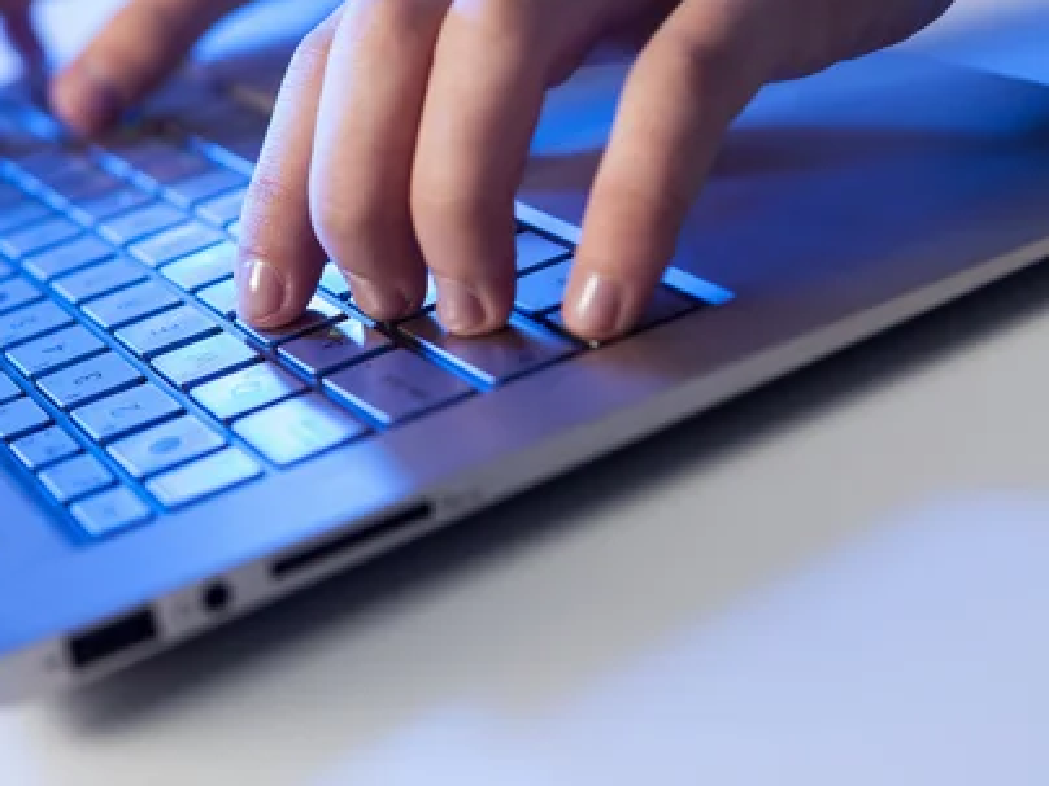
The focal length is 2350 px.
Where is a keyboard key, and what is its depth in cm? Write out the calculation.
Pixel: (492, 348)
Edge pixels: (401, 328), (572, 354)
Span in the image = √((572 - 401)² + (354 - 328)²) = 173 px
Actual span ≈ 2.9 cm
Distance = focal length · actual span / span in the image = 2350 · 2.9 / 173 = 39.4 cm
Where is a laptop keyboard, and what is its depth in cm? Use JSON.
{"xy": [138, 320], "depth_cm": 44.0}
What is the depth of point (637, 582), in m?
0.364
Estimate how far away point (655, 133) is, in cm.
39.5
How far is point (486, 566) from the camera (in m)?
0.374
